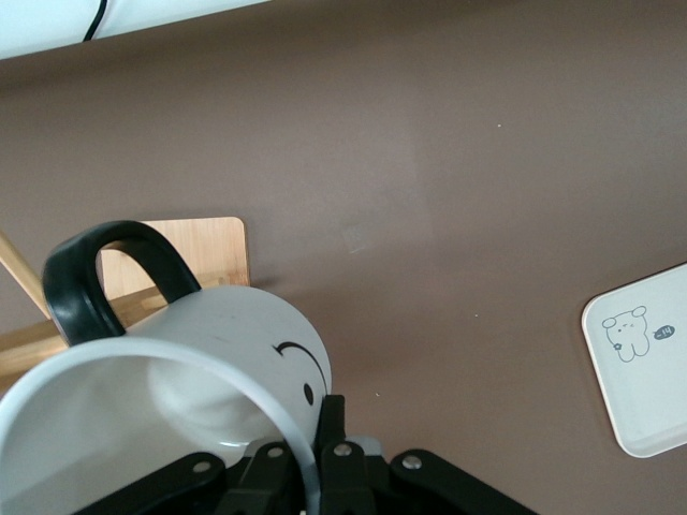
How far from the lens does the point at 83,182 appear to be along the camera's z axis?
465 millimetres

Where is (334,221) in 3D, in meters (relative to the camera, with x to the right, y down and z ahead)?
(-0.014, -0.047, 0.486)

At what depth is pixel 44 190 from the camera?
0.463 metres

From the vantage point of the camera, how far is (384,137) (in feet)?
1.589

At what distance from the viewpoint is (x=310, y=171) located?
481 millimetres

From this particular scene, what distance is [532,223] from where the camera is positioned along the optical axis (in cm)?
50.1

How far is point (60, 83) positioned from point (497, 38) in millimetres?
502

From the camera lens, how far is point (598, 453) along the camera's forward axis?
522 mm

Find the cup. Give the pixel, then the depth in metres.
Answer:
(181, 377), 0.185 metres

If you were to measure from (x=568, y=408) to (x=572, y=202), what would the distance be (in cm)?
25.6

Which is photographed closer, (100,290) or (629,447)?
(100,290)

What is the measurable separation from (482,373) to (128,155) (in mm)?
489

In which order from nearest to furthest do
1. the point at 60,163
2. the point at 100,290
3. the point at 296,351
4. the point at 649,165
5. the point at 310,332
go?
1. the point at 100,290
2. the point at 296,351
3. the point at 310,332
4. the point at 60,163
5. the point at 649,165

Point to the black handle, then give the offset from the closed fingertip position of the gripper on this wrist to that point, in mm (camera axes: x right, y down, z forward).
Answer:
[77, 283], offset (-60, -57, -57)

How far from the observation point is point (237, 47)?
469 mm

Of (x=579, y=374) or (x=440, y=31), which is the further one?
(x=579, y=374)

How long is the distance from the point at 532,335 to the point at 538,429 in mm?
120

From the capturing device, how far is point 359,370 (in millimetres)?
497

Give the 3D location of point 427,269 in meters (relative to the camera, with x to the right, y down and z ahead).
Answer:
(0.096, 0.009, 0.496)
